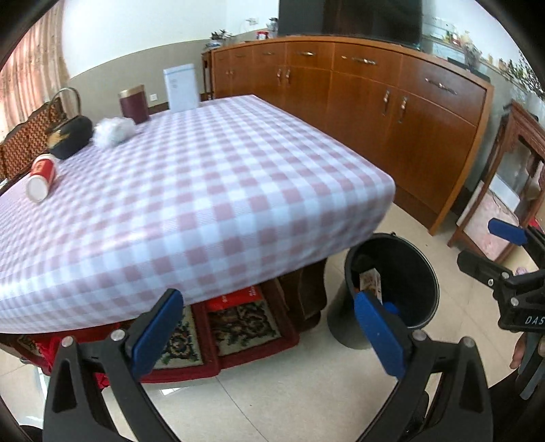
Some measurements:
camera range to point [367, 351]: 45.6 cm.
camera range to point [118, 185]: 19.5 cm.
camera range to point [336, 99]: 88.6 cm.
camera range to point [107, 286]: 13.4 cm.
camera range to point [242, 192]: 17.1 cm.
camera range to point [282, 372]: 43.3 cm.
